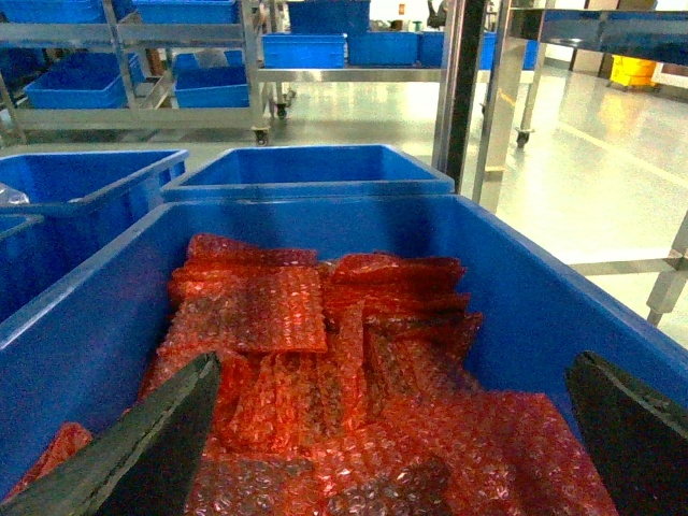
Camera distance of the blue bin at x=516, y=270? 35.6 cm.
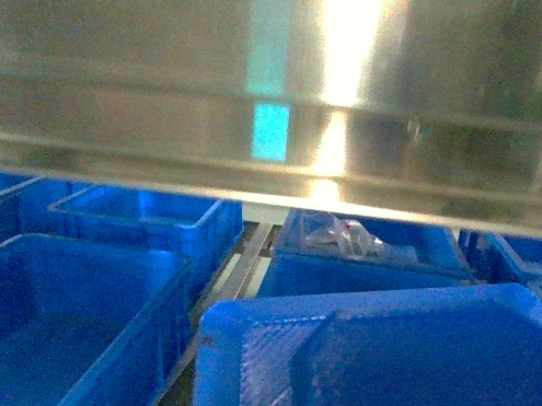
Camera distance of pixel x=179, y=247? 89.0 cm.
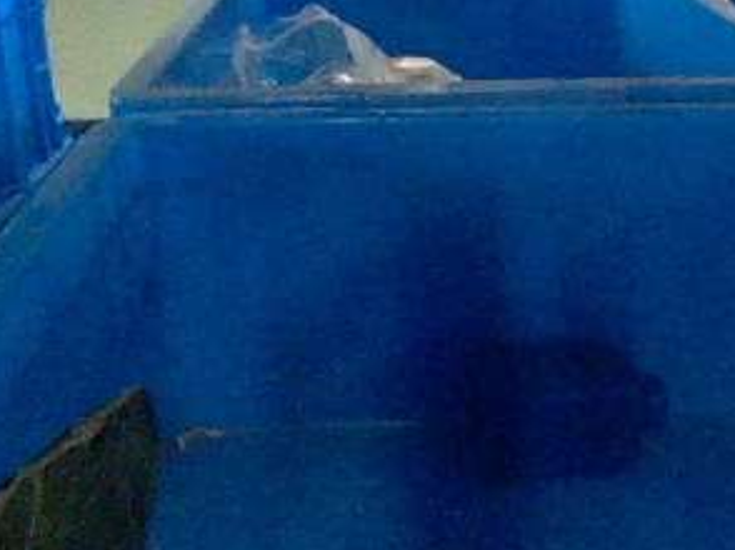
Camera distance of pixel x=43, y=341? 33.4 cm.
